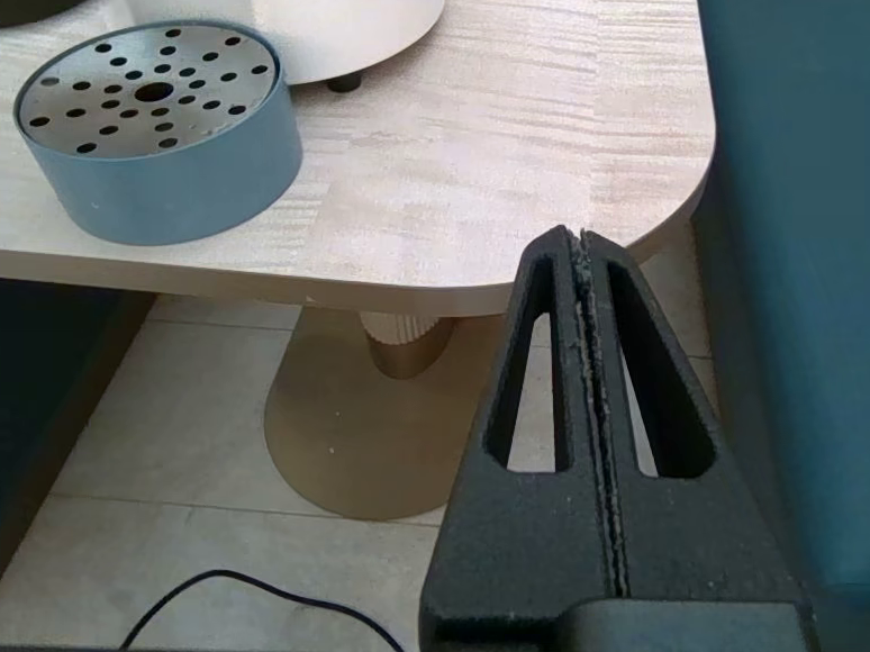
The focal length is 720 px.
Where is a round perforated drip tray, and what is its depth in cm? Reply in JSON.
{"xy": [157, 84], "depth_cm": 33.9}
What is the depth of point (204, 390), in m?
1.149
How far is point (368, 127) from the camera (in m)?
0.405
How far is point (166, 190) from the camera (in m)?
0.311
